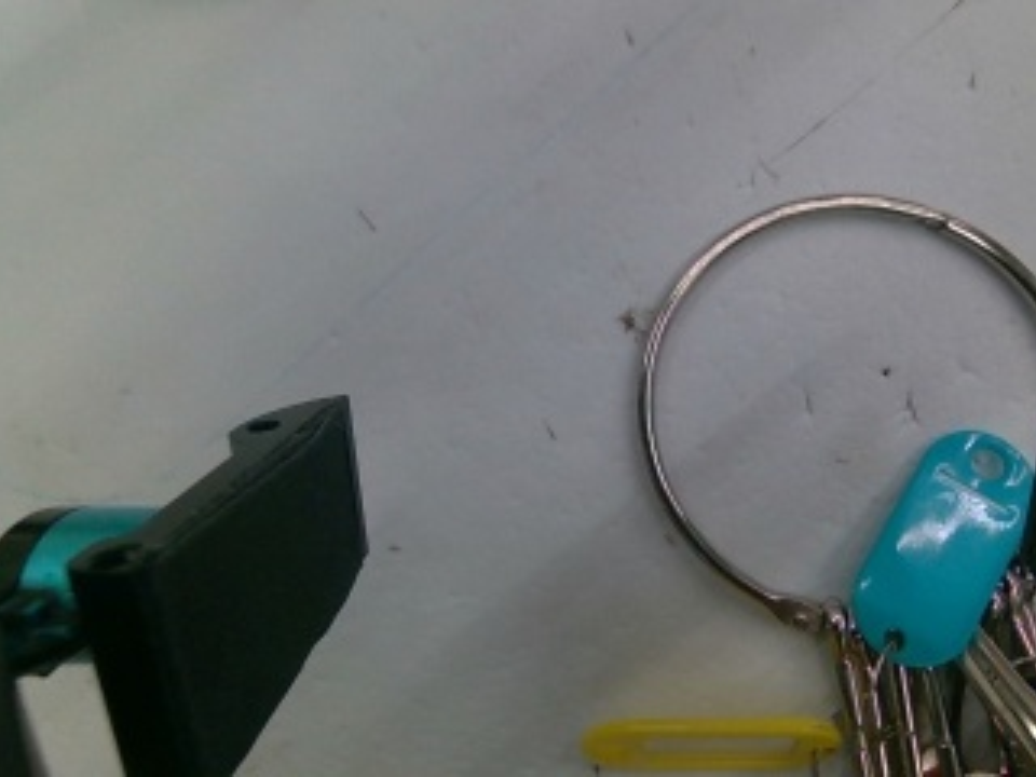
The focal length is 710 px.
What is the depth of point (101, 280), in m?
0.139
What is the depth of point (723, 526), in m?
0.139
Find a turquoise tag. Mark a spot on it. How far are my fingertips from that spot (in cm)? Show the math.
Where the fingertips would meet: pixel (681, 435), depth ≈ 11.4 cm
Turquoise tag: pixel (943, 545), depth ≈ 12.8 cm
Forward = object depth − fingertip depth = 12.8 − 11.4 = 1.4 cm
Right of the fingertips ≈ 4.9 cm
Down from the fingertips ≈ 2.1 cm
Straight-line distance = √(forward² + right² + down²) = √(1.4² + 4.9² + 2.1²) = 5.5 cm
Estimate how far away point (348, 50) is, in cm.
14.1
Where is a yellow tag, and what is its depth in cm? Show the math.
Location: (713, 739)
Opposite edges: (581, 743), (840, 743)
Apparent span = 840 − 581 = 259 px
Physical span ≈ 4.8 cm
Distance = focal length × physical span ÷ apparent span = 710 × 4.8 ÷ 259 = 13.2 cm
